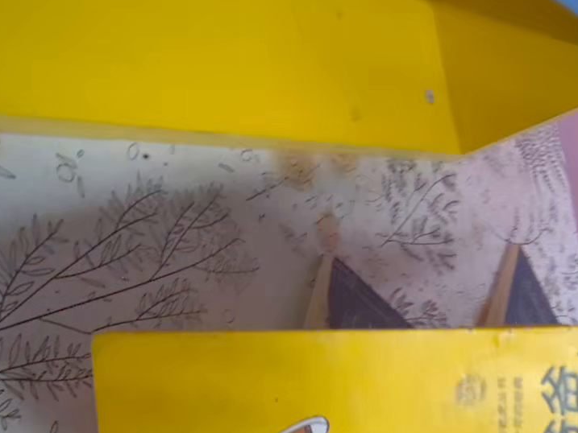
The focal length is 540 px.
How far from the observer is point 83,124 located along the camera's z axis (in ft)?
0.664

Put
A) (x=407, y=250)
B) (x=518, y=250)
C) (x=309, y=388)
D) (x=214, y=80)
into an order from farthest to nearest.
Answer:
(x=518, y=250) > (x=407, y=250) > (x=214, y=80) > (x=309, y=388)

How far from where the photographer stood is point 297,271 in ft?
0.883

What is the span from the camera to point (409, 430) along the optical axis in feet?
0.474

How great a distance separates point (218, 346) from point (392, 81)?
0.830ft

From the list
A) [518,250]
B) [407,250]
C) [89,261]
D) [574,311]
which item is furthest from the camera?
[574,311]

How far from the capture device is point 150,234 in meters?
0.218

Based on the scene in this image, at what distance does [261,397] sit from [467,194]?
0.319 metres

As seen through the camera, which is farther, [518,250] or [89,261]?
[518,250]

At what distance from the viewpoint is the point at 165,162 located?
0.765 ft

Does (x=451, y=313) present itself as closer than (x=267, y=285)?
No

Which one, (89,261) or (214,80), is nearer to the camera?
(89,261)

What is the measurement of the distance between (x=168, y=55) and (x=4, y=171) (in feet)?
0.265

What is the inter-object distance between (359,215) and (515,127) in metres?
0.131

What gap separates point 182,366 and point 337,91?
20.7 centimetres

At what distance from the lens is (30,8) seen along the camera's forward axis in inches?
7.83

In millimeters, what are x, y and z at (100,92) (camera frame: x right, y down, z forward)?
(-68, -39, 208)

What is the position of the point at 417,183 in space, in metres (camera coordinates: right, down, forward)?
(0.085, -0.017, 0.369)

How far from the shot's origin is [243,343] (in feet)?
0.449

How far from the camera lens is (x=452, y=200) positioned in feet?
1.304

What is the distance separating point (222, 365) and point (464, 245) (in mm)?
299

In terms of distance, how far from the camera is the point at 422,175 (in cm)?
37.6

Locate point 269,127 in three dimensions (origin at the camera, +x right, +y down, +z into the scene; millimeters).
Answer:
(-9, -35, 265)
